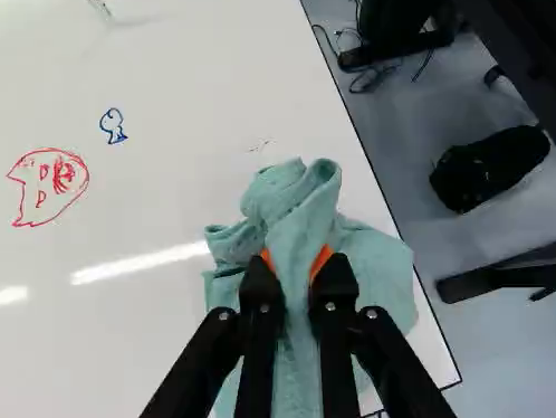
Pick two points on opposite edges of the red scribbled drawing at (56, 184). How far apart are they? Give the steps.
True size ≈ 7.9 cm
Edges: (23, 189), (88, 181)
Size in the image = √((88 - 23)² + (189 - 181)²) = 65 px
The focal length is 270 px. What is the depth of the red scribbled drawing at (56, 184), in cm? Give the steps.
Depth = focal length · true size / size in the image = 270 · 7.9 / 65 = 32.8 cm
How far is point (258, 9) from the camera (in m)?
0.385
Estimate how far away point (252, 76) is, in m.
0.348
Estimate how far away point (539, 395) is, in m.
0.887
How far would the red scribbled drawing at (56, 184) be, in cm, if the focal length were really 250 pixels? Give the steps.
Depth = focal length · true size / size in the image = 250 · 7.9 / 65 = 30.4 cm
